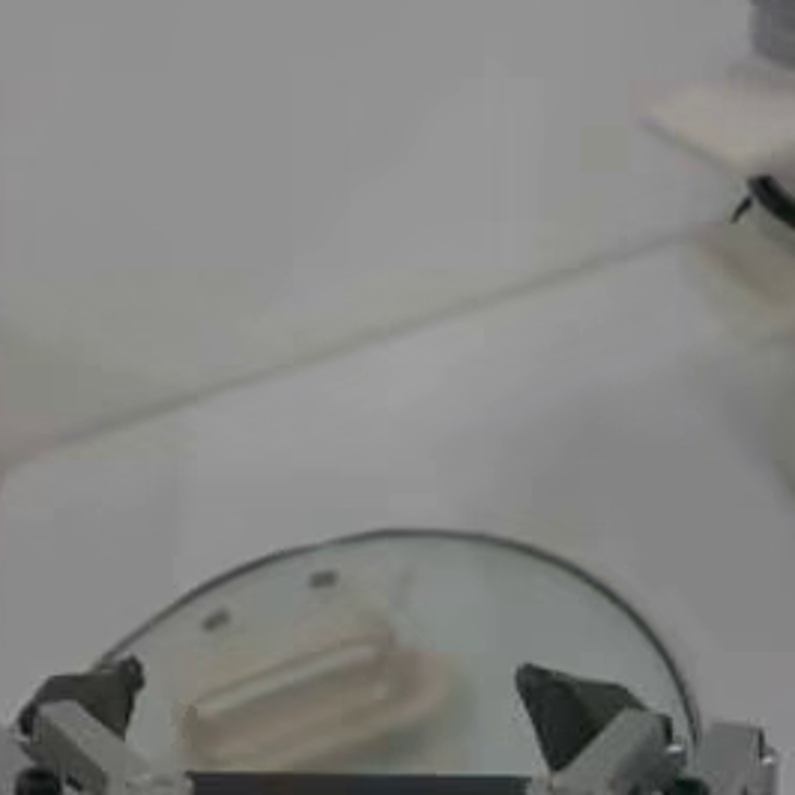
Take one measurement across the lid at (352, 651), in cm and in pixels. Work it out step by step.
Actual span ≈ 25.6 cm
Endpoints: (112, 651), (664, 651)
Span in the image = 664 - 112 = 552 px
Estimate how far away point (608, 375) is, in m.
0.564
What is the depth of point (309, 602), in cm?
45.6
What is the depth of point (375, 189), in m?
0.644
